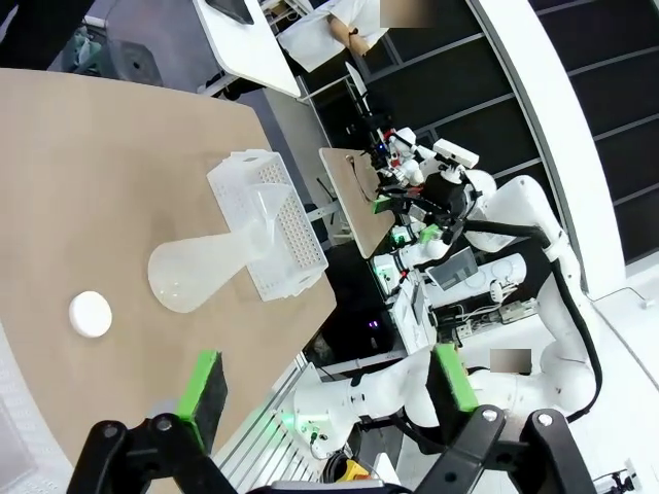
**Could you check which is nearer to the camera, the flask @ (x=201, y=272) or pixel (x=627, y=376)?**
flask @ (x=201, y=272)

**Could you check which is nearer to the camera, pixel (x=192, y=130) or pixel (x=452, y=59)?**
pixel (x=192, y=130)

**Could you check which is nearer to the camera, pixel (x=622, y=332) or pixel (x=232, y=308)?**
pixel (x=232, y=308)

**Could you check which is nearer to the camera, pixel (x=414, y=357) or pixel (x=633, y=114)?**
pixel (x=414, y=357)

**From pixel (x=452, y=59), how far is the flask @ (x=201, y=272) in cm? Number only.**
455

**For the log: distance between pixel (x=633, y=114) and pixel (x=414, y=357) in cm? Number only.**
461

**Measure pixel (x=627, y=376) to pixel (x=192, y=130), straight line. I need it in cm. Number only.**
369

